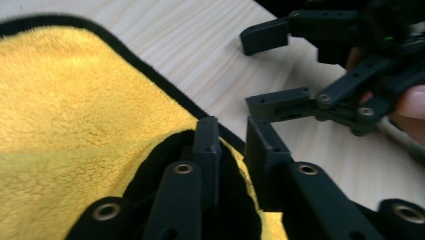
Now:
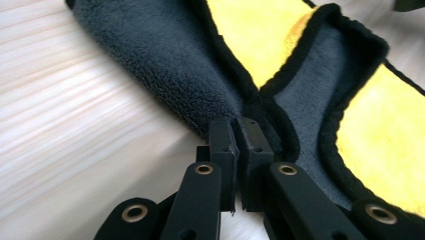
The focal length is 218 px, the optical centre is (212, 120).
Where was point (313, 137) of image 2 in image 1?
out of view
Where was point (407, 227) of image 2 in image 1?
on the gripper
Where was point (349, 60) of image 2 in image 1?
out of view
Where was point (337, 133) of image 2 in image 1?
out of view
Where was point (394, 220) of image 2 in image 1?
on the gripper
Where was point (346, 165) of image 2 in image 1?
out of view
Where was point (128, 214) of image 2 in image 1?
on the gripper
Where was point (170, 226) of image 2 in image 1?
on the gripper
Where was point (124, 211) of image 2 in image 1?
on the gripper
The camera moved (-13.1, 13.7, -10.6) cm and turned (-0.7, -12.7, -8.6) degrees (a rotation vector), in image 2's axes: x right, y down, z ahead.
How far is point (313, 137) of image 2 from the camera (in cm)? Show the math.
Same point in image 1: out of view, so can't triangulate
Depth by eye ~ 12.2 cm
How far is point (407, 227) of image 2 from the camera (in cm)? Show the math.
Same point in image 1: it moves with the camera, so can't triangulate
Depth by eye ~ 5.1 cm
